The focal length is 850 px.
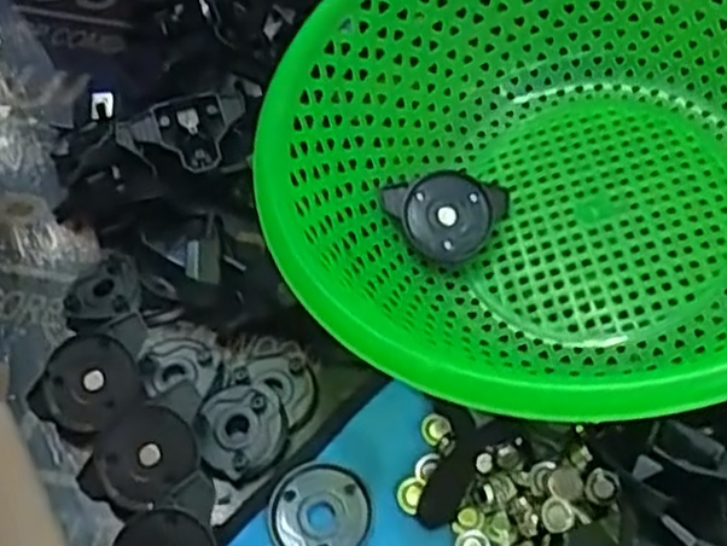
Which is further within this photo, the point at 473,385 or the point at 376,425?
the point at 376,425

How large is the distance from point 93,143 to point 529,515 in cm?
29.3

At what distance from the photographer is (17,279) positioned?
0.442 metres

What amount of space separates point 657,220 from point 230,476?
22.1cm

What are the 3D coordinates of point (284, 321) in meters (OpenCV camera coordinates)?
(-0.038, 0.023, 0.416)

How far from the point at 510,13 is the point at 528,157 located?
7.3cm

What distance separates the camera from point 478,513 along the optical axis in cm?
36.9

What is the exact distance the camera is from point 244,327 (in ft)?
1.365

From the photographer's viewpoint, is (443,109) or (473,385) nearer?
(473,385)

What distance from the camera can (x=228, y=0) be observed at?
49.8 cm

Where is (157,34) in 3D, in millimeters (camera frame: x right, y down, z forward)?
(-128, -148, 521)

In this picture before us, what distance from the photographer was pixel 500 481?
1.223ft

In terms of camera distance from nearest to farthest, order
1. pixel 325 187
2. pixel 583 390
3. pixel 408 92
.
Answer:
pixel 583 390
pixel 325 187
pixel 408 92

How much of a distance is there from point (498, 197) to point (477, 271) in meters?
0.037

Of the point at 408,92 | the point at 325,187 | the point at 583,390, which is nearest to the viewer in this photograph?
the point at 583,390

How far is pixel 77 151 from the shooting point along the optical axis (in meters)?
0.464

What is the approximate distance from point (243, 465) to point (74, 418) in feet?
0.257

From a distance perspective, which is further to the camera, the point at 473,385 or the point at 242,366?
the point at 242,366

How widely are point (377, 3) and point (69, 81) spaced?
0.227 meters

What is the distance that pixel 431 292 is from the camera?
393 mm

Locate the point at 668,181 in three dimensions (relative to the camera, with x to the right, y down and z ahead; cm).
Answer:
(14.2, -4.2, 38.6)

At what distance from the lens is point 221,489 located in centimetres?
38.1

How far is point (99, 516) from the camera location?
379mm
